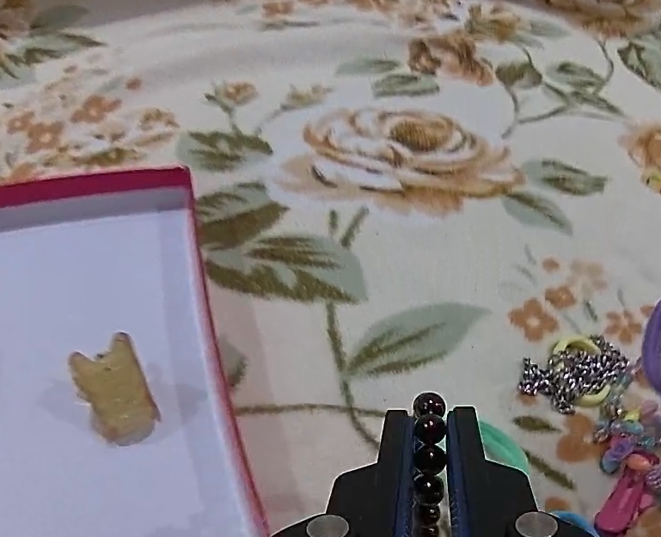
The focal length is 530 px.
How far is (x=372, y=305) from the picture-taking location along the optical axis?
0.888 feet

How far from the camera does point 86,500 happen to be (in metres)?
0.186

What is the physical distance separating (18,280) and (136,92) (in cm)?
18.4

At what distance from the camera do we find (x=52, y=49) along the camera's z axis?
0.401 m

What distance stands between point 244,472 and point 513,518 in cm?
12.6

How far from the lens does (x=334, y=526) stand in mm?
79

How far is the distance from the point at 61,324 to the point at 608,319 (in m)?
0.297

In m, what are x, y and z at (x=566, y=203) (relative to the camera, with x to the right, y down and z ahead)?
(0.161, -0.046, 0.336)

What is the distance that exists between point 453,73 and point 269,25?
172mm

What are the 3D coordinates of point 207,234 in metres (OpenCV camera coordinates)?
(-0.071, -0.019, 0.298)

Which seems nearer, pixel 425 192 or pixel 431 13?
pixel 425 192

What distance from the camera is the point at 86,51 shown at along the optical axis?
40.3cm

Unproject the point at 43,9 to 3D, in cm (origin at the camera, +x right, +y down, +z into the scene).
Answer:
(-27.5, -23.4, 39.2)

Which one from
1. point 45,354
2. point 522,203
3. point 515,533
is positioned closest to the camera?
point 515,533

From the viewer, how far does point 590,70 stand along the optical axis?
49.3 centimetres

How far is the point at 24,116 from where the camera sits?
349mm

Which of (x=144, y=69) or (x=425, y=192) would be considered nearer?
(x=425, y=192)

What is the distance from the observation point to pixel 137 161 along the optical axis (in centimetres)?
32.8

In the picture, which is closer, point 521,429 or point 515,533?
point 515,533

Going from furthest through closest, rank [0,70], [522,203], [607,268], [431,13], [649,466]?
[431,13], [0,70], [522,203], [607,268], [649,466]

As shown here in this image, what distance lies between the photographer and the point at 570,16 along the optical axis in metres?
0.537

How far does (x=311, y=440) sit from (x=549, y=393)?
119 millimetres

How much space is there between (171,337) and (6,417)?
92 millimetres
